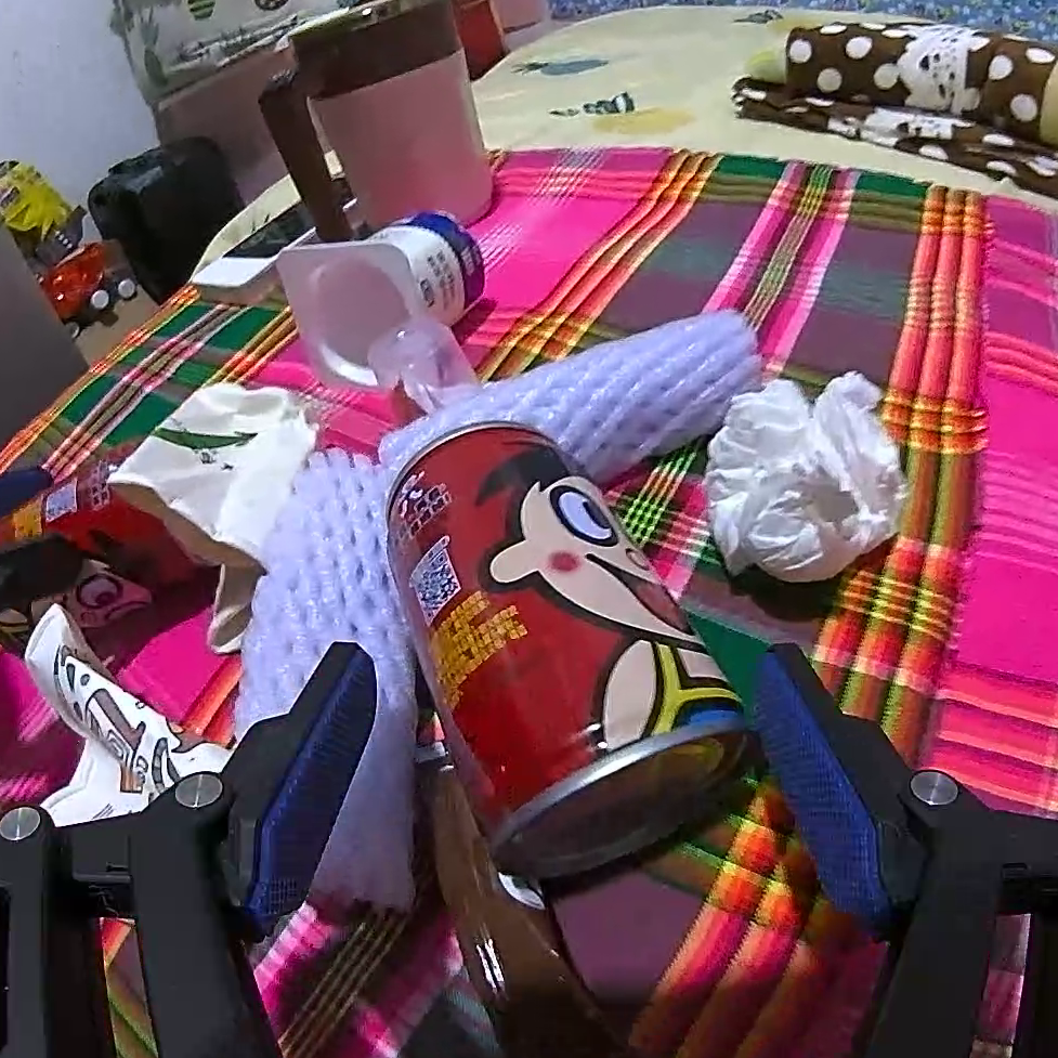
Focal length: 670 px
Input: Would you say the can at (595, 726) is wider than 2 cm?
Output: Yep
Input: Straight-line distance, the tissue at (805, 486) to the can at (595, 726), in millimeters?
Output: 68 mm
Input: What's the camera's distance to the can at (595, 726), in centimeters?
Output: 9.5 cm
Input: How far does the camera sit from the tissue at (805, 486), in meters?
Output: 0.131 m
